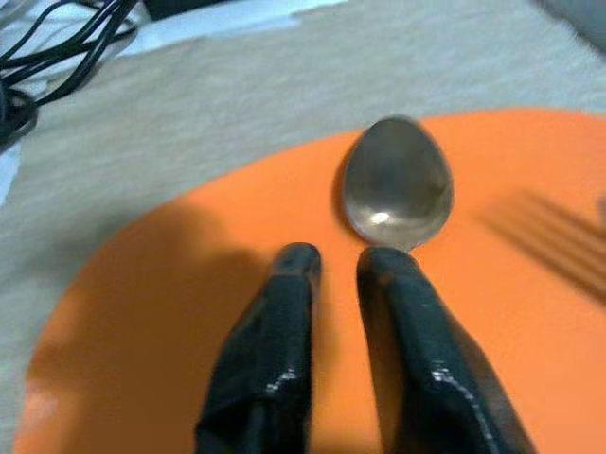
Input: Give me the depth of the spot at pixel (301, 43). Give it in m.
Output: 0.264
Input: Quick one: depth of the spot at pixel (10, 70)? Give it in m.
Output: 0.272
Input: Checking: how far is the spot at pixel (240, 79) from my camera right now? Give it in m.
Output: 0.248
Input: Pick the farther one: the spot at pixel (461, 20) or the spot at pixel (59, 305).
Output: spot at pixel (461, 20)
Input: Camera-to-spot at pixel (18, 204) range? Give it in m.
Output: 0.208
